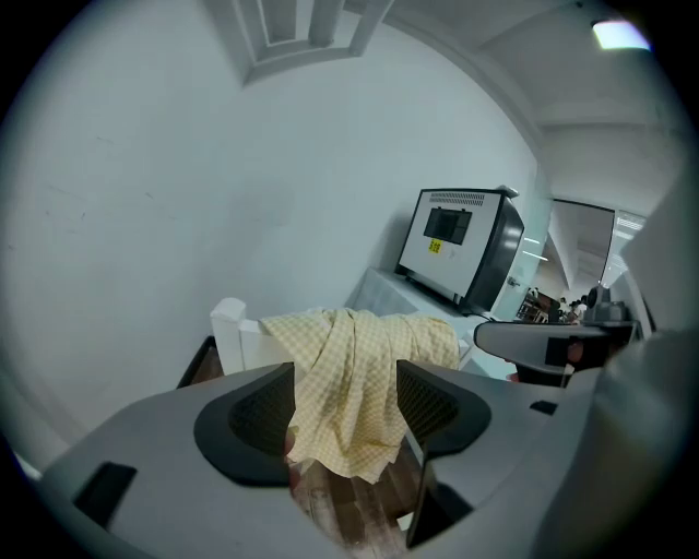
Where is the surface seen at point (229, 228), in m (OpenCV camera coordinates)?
(-0.596, -0.266, 0.706)

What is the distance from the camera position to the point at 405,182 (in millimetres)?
832

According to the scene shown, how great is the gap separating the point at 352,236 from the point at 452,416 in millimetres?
889

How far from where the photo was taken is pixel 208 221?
656 millimetres

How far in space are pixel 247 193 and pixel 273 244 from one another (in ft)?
0.93

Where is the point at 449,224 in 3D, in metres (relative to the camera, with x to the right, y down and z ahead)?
(0.416, -0.236, 0.597)

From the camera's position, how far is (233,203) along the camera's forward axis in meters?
0.67

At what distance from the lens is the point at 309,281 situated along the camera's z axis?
916mm

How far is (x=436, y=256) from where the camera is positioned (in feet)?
2.13

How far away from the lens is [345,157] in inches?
28.36

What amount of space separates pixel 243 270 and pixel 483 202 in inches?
44.40

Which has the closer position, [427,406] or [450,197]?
[427,406]

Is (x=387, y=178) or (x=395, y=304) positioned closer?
(x=395, y=304)

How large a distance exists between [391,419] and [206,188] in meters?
1.05

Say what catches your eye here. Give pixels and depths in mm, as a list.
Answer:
- hanging clothing (359, 339): 142 mm
- white chair post (229, 324): 129 mm

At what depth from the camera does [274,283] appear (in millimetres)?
869

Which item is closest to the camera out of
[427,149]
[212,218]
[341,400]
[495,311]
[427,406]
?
[427,406]

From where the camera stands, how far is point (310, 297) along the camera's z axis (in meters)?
0.95
